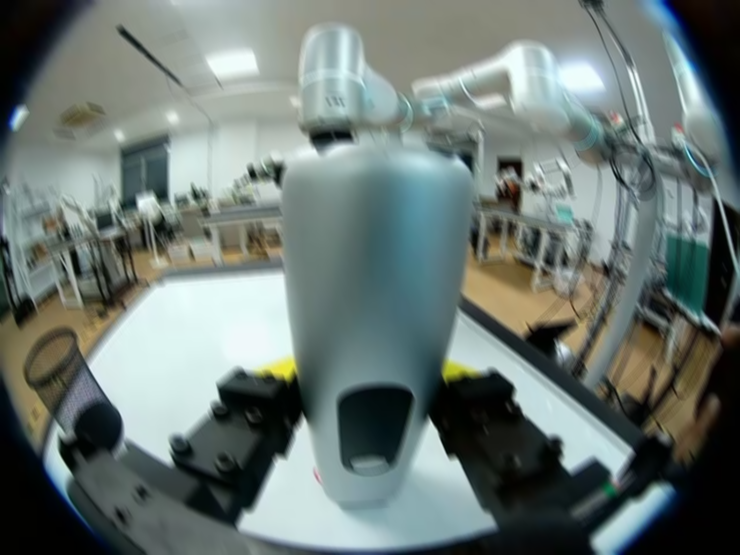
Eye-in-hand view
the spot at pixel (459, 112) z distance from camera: 3.8 meters
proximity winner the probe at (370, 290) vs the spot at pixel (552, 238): The probe at (370, 290)
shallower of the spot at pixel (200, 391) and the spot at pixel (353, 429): The spot at pixel (353, 429)
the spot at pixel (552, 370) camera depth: 0.2 meters
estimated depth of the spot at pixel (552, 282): 2.4 meters
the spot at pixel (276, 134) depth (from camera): 4.2 meters
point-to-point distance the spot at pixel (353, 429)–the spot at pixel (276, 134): 5.3 meters
